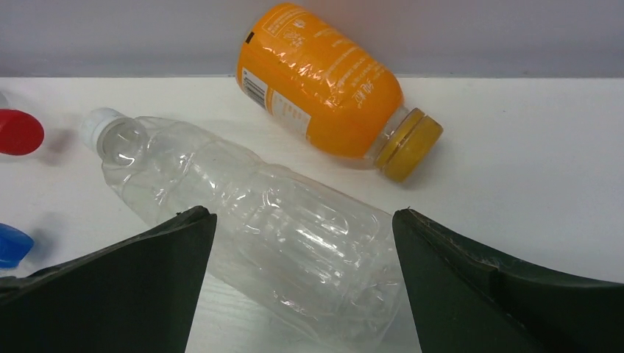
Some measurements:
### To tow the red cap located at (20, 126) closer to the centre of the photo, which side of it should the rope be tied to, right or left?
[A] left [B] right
B

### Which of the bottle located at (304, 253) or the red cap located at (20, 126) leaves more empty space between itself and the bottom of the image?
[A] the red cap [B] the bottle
A

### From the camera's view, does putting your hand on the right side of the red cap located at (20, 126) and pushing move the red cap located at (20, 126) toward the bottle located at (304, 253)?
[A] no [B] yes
A

